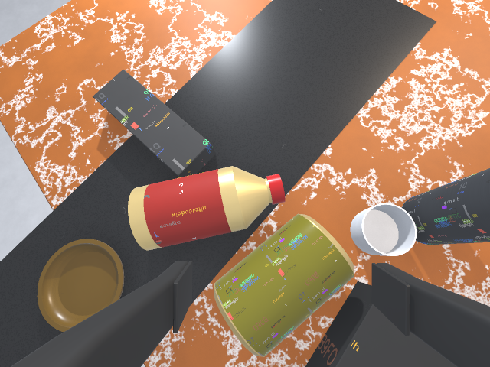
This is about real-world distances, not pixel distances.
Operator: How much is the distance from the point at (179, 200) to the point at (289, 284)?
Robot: about 5 in
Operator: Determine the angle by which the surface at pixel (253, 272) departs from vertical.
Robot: about 52 deg
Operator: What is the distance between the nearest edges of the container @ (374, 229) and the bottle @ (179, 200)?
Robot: about 3 in
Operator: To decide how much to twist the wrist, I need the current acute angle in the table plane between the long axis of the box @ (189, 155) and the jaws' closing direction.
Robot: about 42 deg
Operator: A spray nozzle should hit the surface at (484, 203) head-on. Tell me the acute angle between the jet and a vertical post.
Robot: about 90 deg
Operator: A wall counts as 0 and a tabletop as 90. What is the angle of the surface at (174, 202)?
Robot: about 90 deg
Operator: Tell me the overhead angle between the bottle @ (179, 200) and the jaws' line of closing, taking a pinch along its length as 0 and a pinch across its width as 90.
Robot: about 12 deg
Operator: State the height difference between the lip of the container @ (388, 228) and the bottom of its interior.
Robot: about 1 in
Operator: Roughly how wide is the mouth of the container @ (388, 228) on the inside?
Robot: about 2 in
